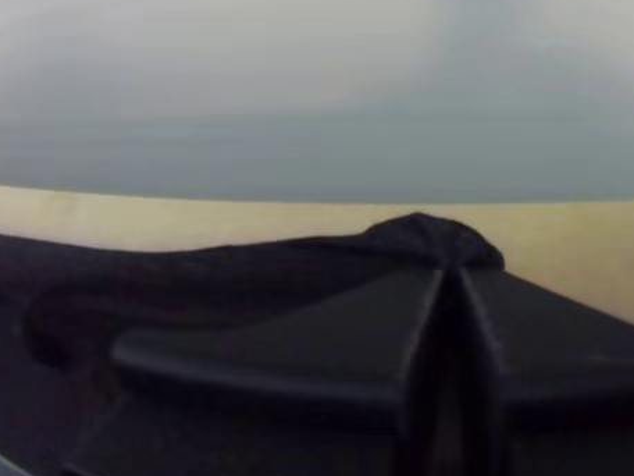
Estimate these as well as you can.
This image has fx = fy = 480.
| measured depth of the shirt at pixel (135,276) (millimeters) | 265 |
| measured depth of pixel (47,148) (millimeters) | 515 |
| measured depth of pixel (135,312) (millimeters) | 257 |
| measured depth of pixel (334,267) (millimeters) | 238 |
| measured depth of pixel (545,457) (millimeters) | 36 |
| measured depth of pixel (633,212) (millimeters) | 220 |
